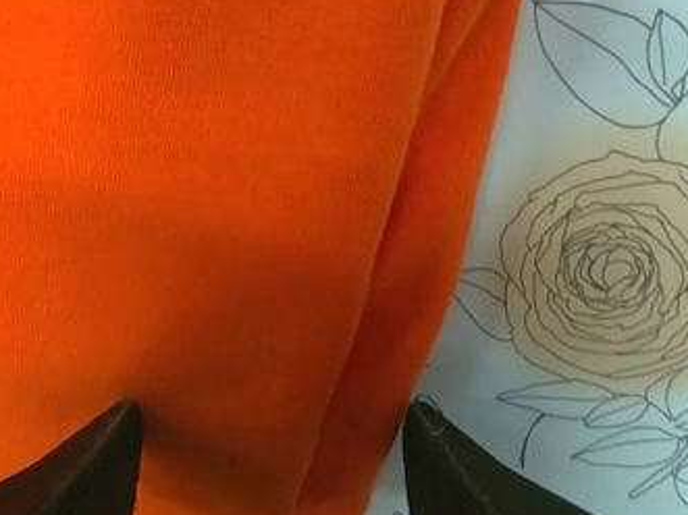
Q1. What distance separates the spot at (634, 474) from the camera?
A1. around 14.8 centimeters

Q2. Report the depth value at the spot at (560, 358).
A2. around 14.5 centimeters

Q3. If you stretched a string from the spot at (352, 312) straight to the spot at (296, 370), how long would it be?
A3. around 1.4 centimeters

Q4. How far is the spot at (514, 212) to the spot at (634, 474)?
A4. around 5.3 centimeters

